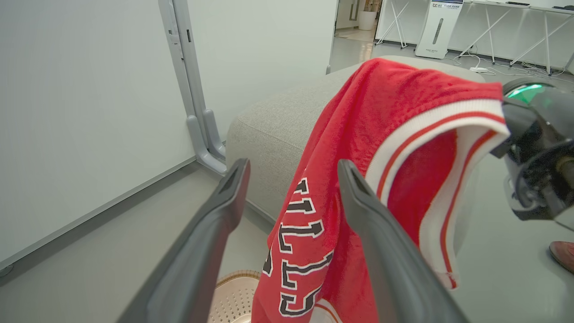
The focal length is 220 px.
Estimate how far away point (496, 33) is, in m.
2.719
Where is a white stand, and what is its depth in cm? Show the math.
Location: (443, 11)
Edges: (424, 23), (452, 31)
Size in pixels = sqrt((452 - 424)^2 + (31 - 23)^2) = 29 px
Physical size: about 35.4 cm
Depth = focal length * physical size / size in pixels = 220 * 35.4 / 29 = 268.6 cm
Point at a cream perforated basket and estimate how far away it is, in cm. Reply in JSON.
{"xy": [230, 311], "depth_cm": 43.9}
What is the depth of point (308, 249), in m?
0.141
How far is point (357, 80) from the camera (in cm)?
14.3
